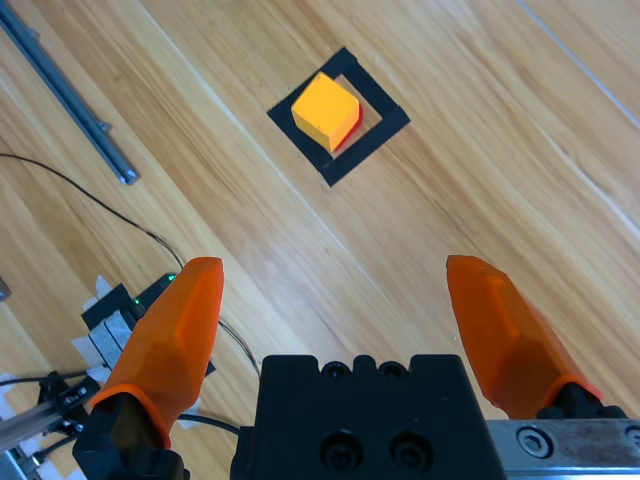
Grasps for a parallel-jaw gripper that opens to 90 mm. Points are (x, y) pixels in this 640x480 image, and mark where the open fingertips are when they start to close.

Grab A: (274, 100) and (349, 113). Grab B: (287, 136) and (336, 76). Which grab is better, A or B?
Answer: B

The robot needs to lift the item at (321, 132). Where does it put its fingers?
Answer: [[296, 86], [352, 148]]

